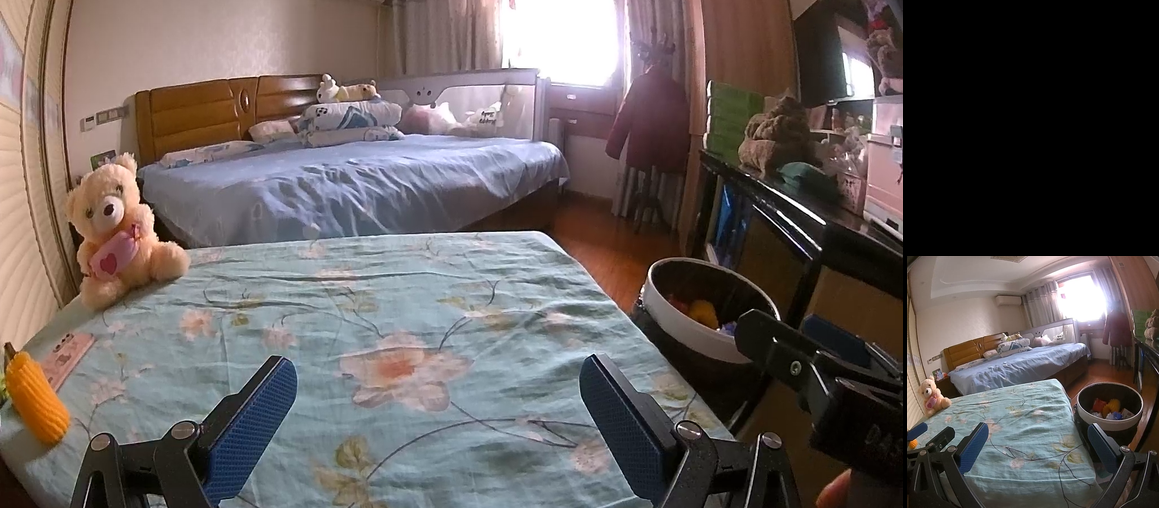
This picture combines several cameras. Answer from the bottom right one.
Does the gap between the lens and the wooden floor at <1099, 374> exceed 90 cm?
Yes

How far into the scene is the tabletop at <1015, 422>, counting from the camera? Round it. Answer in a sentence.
The tabletop at <1015, 422> lies at roughly 33 cm from the camera.

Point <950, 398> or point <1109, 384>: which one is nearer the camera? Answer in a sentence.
Between point <1109, 384> and point <950, 398>, the nearer to the camera turns out to be point <1109, 384>.

